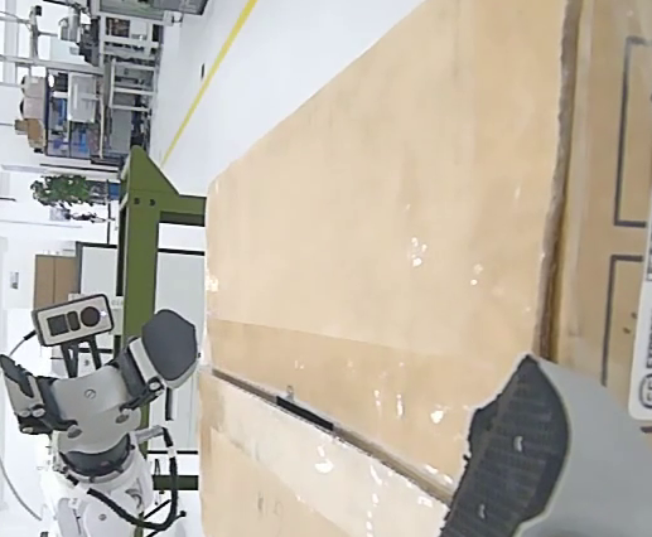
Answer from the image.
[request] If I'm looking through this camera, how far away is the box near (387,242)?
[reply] 16.3 centimetres
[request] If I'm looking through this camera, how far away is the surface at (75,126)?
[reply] 540.2 centimetres
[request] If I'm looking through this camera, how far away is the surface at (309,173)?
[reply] 21.1 centimetres
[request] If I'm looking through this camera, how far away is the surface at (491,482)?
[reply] 8.9 centimetres
